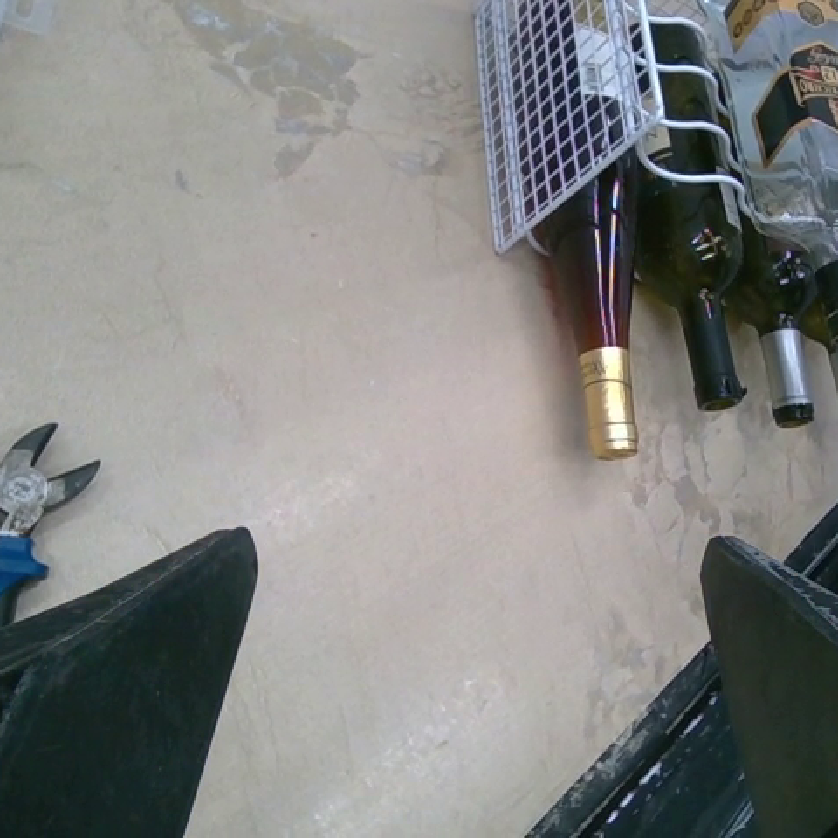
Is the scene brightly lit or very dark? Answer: Fairly brightly lit
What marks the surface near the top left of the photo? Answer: There is an irregular patch of greyish-brown staining or wear on it.
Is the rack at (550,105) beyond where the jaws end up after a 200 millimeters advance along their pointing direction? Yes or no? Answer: Yes
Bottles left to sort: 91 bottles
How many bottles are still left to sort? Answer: There are 91 bottles left to sort.
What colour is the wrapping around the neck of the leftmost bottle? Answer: The wrapping around its neck is gold.
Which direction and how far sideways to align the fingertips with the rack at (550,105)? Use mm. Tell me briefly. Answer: About 29 millimeters to the right, I think.
